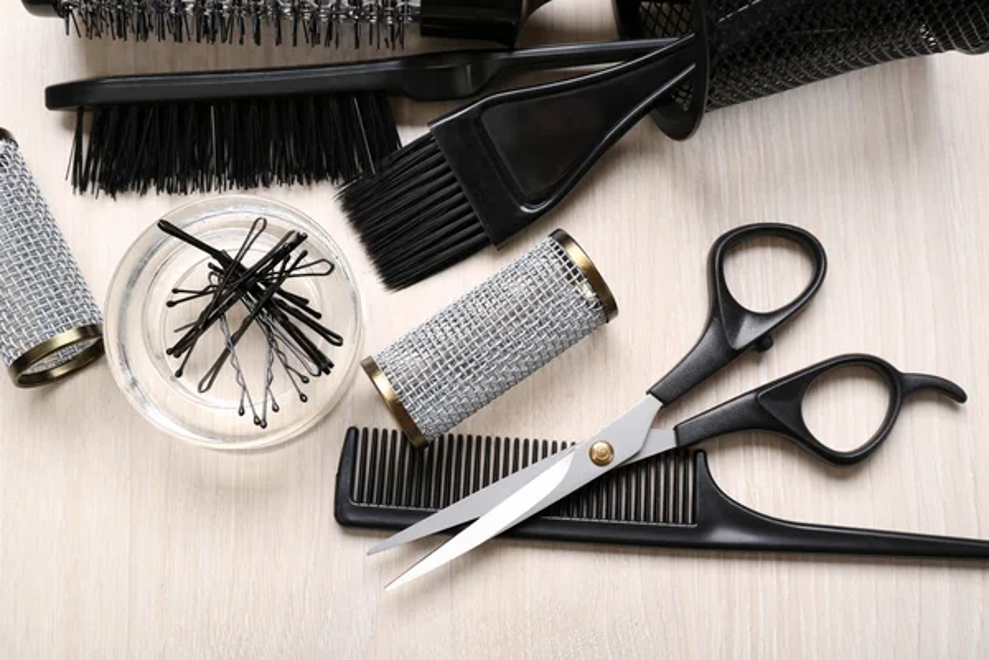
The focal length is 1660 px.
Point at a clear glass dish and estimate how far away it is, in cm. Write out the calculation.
Position in the image: (254, 357)
Edges: (126, 254), (330, 410)
Apparent size = √((330 - 126)² + (410 - 254)²) = 257 px
Physical size ≈ 7.3 cm
Distance from the camera = focal length · physical size / apparent size = 1660 · 7.3 / 257 = 47.2 cm
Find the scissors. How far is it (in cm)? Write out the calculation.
Position in the image: (665, 391)
Edges: (373, 550), (937, 377)
Apparent size = √((937 - 373)² + (550 - 377)²) = 590 px
Physical size ≈ 16.8 cm
Distance from the camera = focal length · physical size / apparent size = 1660 · 16.8 / 590 = 47.3 cm
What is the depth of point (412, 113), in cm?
49.4
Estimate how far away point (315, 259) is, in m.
0.472
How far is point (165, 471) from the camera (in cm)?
48.4
